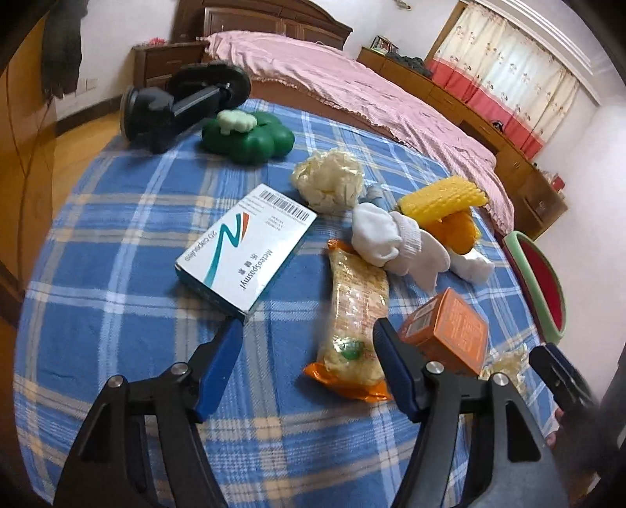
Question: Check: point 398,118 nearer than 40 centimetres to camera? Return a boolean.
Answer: false

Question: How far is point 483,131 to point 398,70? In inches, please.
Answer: 53.0 inches

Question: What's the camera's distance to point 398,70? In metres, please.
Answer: 2.290 metres

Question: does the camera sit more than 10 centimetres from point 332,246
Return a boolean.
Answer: true

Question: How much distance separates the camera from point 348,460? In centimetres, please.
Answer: 9.7 centimetres

